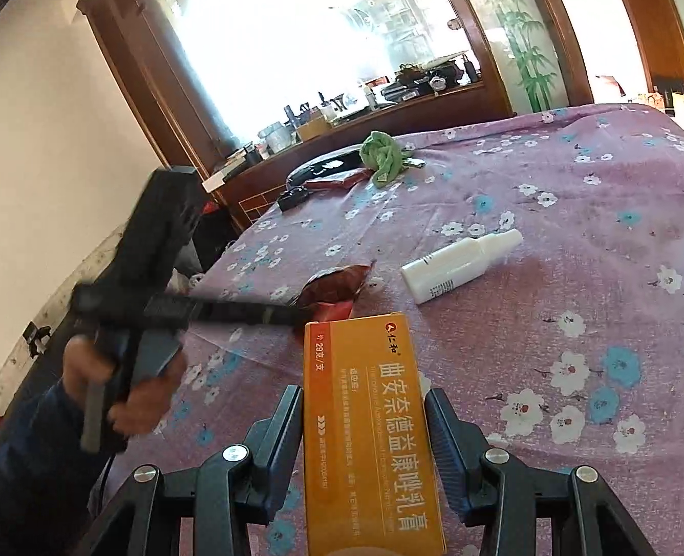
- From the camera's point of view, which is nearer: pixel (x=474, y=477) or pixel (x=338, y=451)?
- Pixel (x=474, y=477).
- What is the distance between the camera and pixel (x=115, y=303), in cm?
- Approximately 14.3 cm.
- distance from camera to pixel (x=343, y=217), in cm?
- Approximately 44.8 cm.
